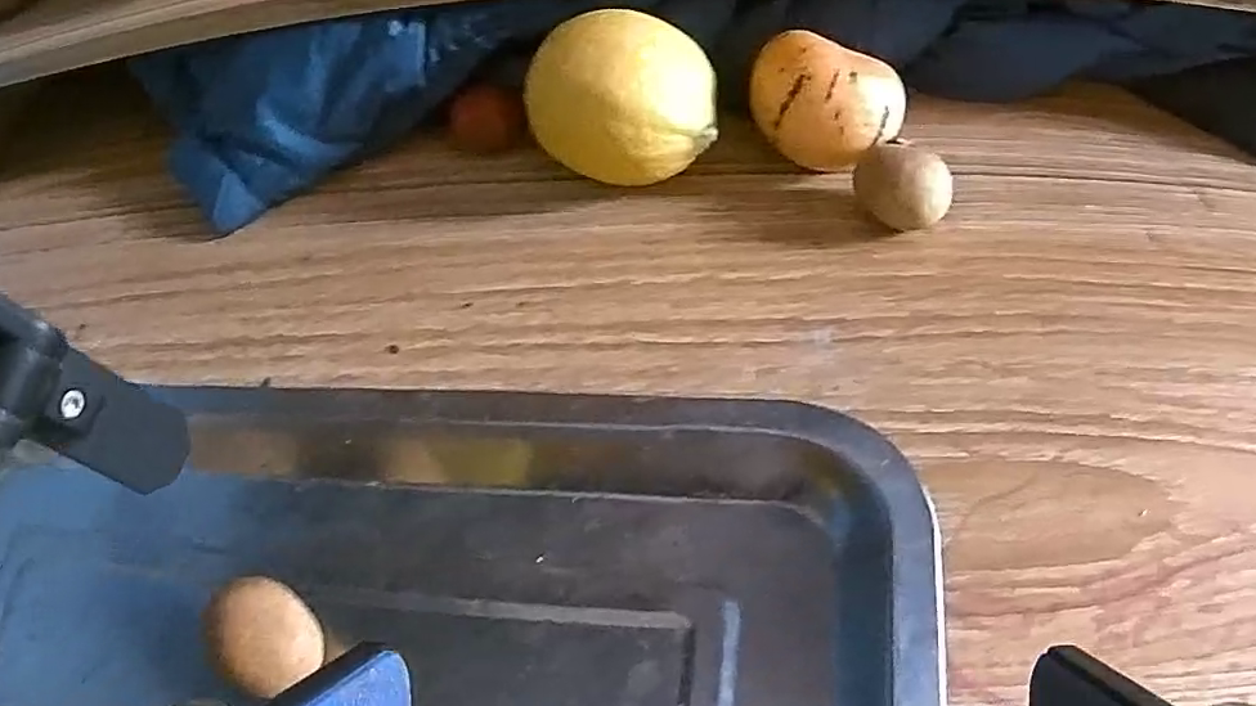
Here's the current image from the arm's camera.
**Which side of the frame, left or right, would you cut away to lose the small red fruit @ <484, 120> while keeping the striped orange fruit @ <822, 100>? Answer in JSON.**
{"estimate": "left"}

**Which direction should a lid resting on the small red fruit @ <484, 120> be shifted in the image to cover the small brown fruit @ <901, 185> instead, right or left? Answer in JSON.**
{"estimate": "right"}

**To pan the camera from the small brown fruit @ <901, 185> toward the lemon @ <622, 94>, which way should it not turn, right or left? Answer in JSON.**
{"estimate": "right"}

